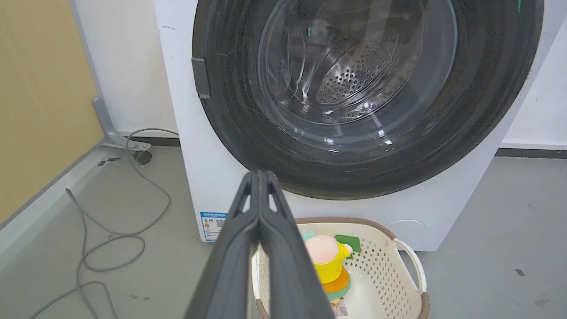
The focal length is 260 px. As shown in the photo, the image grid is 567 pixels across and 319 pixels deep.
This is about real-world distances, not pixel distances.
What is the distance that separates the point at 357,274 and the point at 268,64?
1.683 feet

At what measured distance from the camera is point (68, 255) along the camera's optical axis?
64.1cm

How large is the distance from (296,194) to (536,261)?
0.681 meters

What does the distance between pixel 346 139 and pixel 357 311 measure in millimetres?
372

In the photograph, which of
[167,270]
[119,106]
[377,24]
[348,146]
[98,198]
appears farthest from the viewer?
[119,106]

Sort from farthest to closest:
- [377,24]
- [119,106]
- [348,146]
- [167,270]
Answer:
1. [119,106]
2. [167,270]
3. [348,146]
4. [377,24]

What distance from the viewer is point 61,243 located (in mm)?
668

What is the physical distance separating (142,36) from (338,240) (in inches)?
36.05

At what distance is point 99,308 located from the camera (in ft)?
1.752

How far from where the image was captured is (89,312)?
1.718 ft

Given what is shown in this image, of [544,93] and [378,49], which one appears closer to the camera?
[378,49]

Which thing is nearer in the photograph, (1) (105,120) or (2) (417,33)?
(2) (417,33)

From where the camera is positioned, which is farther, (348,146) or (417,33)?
(348,146)

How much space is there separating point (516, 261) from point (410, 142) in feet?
1.762

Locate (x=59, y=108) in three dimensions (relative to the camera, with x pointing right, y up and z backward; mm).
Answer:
(-729, 168, -777)

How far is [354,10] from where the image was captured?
400 mm

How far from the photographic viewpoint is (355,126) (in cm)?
50.8

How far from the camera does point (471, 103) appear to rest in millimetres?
410

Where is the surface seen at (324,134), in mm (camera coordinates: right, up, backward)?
(79, 48, -513)

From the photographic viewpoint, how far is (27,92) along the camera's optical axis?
26.30 inches

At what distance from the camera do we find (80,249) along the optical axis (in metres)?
0.659

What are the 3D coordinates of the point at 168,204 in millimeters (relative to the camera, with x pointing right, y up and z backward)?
(-374, -148, -814)

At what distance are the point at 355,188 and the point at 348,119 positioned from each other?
13.1cm
